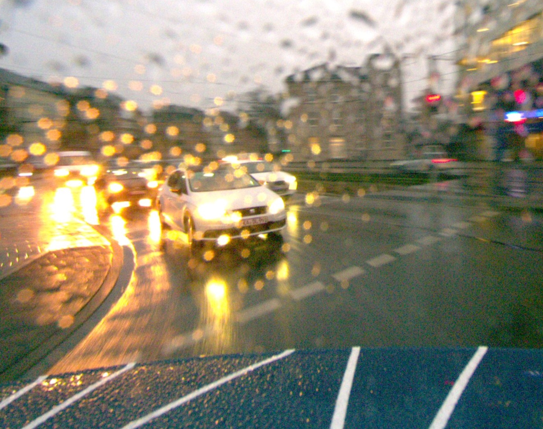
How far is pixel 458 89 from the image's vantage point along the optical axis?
39516 mm

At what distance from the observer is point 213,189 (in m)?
9.96

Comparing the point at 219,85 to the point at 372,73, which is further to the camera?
the point at 372,73

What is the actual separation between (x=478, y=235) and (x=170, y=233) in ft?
22.4

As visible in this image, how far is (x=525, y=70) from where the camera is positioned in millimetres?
27614

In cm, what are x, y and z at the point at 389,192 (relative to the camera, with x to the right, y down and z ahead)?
(450, -78, 1372)

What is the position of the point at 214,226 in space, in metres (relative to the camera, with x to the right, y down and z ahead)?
(-0.86, 0.17, 6.79)

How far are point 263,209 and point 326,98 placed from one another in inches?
1948

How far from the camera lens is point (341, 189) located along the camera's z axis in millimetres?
15766

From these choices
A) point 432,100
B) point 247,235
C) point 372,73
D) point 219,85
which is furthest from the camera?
point 372,73

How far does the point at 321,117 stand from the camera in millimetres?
53494

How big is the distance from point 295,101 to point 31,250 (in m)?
48.8

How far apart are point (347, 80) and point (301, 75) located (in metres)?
6.76

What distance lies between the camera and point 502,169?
22.8 meters

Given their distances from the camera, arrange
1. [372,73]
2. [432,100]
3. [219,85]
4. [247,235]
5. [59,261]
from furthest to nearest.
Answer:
[372,73] → [219,85] → [432,100] → [59,261] → [247,235]

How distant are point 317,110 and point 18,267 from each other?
1963 inches

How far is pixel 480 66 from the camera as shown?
4013 cm

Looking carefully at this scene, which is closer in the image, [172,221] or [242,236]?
[242,236]

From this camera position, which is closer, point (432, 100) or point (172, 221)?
point (172, 221)

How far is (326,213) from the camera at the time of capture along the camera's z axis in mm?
10516

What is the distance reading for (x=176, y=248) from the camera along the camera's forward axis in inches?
319

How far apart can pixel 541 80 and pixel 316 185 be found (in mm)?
29799

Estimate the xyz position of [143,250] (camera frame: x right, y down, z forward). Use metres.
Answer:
(-2.32, 0.64, 8.14)
